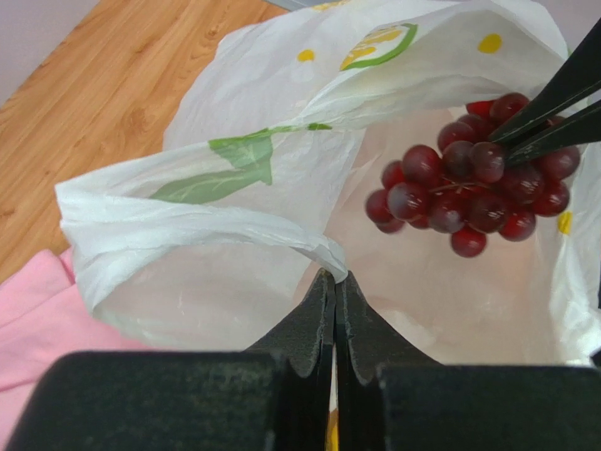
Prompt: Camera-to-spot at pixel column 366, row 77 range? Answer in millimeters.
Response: 165 millimetres

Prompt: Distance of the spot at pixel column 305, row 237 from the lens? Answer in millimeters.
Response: 136 millimetres

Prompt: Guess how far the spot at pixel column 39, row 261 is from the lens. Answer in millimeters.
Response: 407 millimetres

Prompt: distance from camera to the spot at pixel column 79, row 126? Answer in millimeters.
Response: 487 millimetres

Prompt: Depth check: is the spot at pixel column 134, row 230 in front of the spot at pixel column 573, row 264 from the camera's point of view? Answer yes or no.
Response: Yes

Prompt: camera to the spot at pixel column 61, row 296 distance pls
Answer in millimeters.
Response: 397 millimetres

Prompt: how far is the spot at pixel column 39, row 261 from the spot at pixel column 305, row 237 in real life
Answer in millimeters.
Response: 369 millimetres

